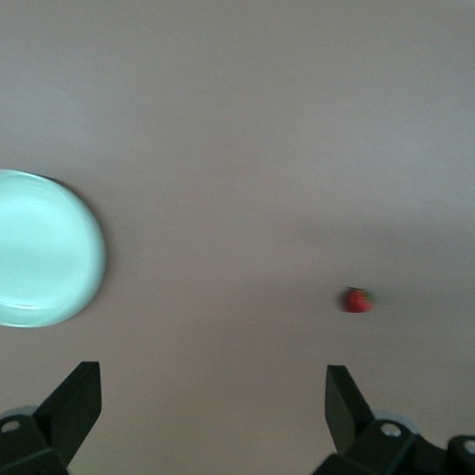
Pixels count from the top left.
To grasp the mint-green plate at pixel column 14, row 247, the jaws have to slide left.
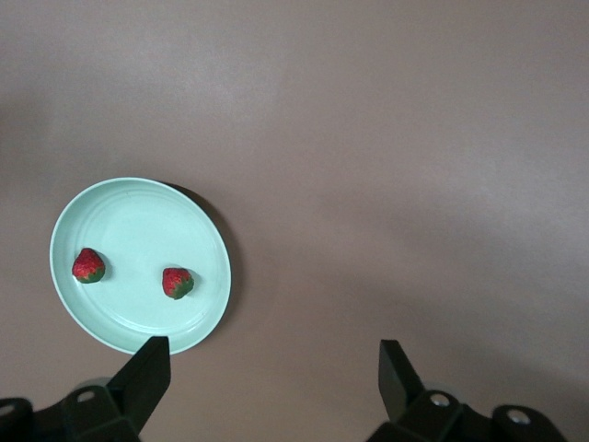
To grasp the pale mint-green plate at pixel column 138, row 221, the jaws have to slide left.
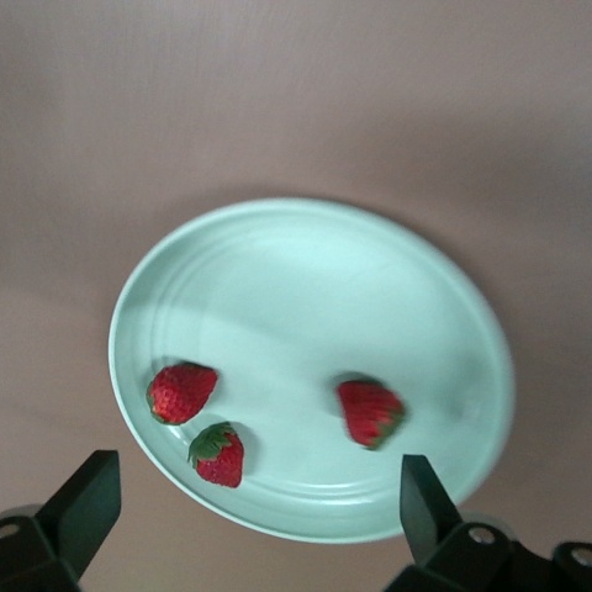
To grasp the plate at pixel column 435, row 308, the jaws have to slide right.
